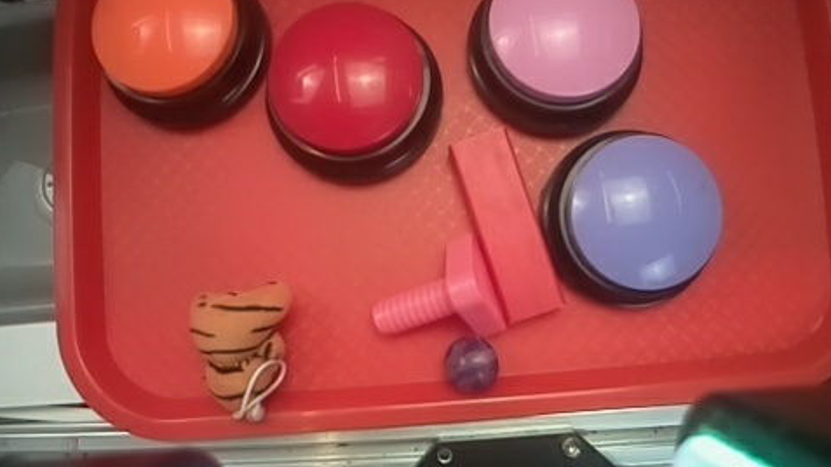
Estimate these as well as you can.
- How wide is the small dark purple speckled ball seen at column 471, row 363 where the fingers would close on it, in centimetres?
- I'd estimate 2.4 cm.
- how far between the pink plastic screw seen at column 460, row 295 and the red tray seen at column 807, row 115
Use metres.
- About 0.212 m, straight-line.
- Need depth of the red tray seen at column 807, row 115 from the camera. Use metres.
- Approximately 0.295 m.
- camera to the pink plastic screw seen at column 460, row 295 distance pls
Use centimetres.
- It's 24.4 cm away.
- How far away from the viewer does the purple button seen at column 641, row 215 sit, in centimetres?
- The purple button seen at column 641, row 215 sits about 25.4 cm away.
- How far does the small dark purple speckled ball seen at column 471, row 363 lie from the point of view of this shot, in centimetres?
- It's about 26.3 cm away.
